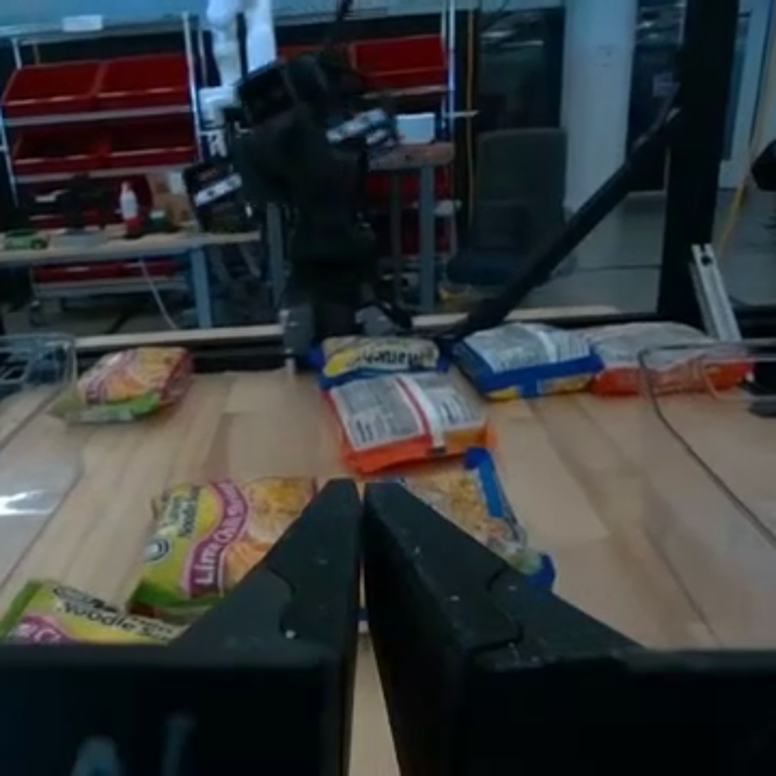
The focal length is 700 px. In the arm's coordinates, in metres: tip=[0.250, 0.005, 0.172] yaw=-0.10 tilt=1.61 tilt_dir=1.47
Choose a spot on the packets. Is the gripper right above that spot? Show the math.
Packets: at (408, 417)
Going straight down, the gripper lands: below the image
Error right in the image ≈ 0.056 m
Error up in the image ≈ 0.409 m
Image right, in the arm's axes = (cos(yaw), sin(yaw)) = (cos(-0.10), sin(-0.10)) = (0.995, -0.100)
Image up, in the arm's axes = (-sin(yaw), cos(yaw)) = (0.100, 0.995)
Move = error right · image right + error up · image up = 0.056 · (0.995, -0.100) + 0.409 · (0.100, 0.995) = (0.097, 0.401) m
Goal = tip + move = (0.250, 0.005) + (0.097, 0.401) = (0.347, 0.406) m
Distance to move = √(0.097² + 0.401²) = 0.413 m
Lined up (within 0.02 m)? 0.413 ≥ 0.02, so no
